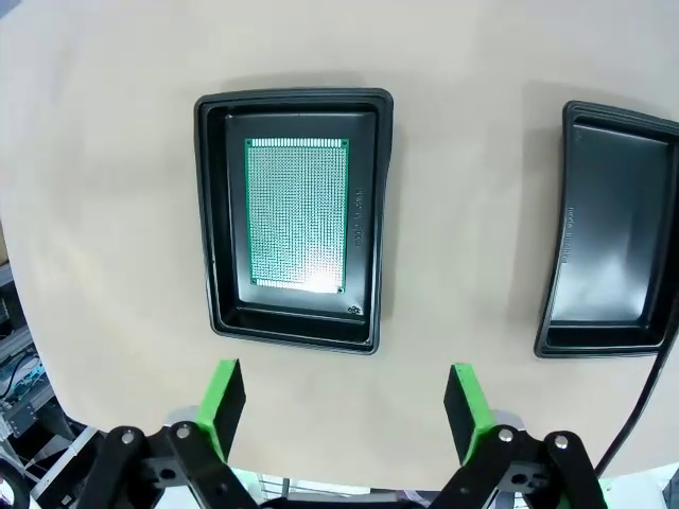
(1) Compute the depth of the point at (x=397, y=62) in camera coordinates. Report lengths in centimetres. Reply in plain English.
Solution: The depth is 23.9 centimetres.
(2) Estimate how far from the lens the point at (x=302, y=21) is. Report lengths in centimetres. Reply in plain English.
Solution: I'd estimate 23.8 centimetres.
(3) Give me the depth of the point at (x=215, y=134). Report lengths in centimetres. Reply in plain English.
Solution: About 26.1 centimetres from the camera.
